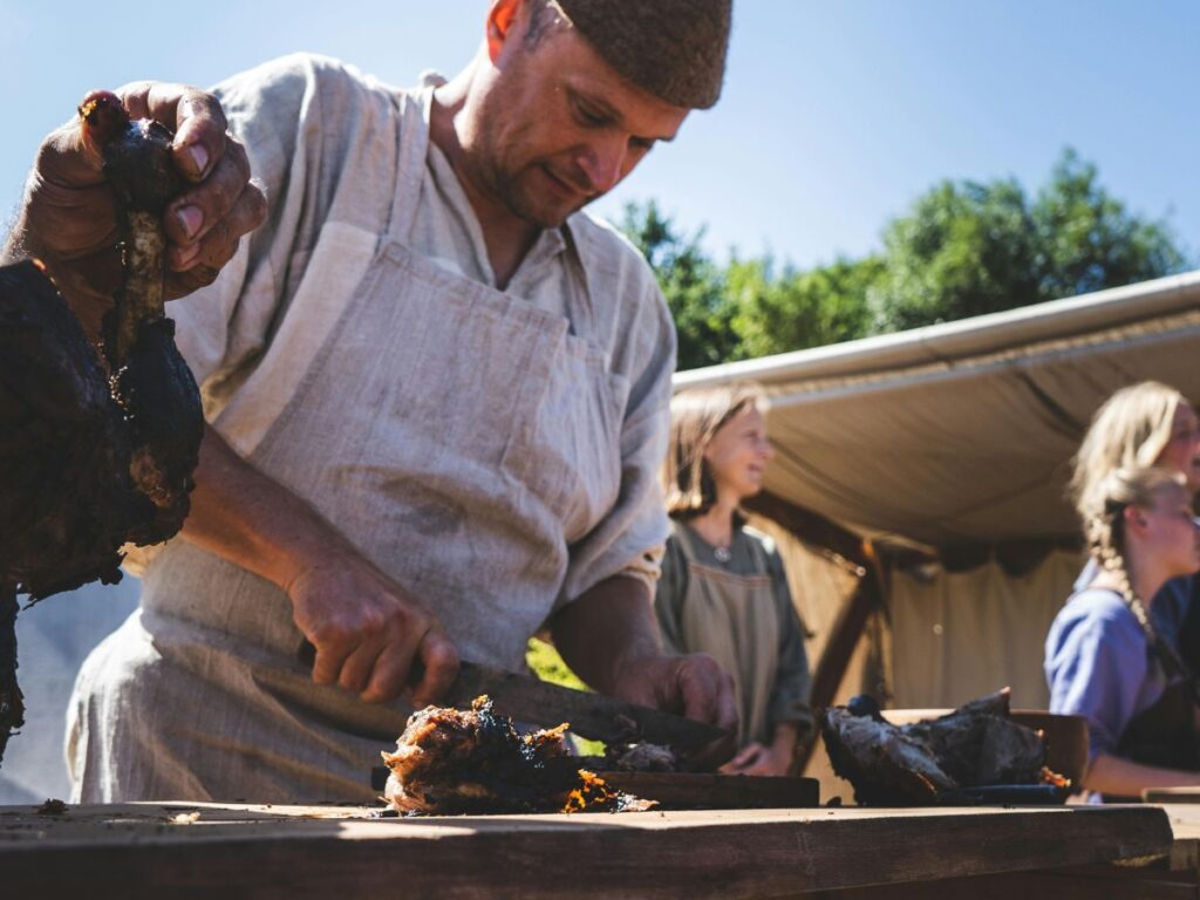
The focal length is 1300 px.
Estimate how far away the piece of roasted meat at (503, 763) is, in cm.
145.1
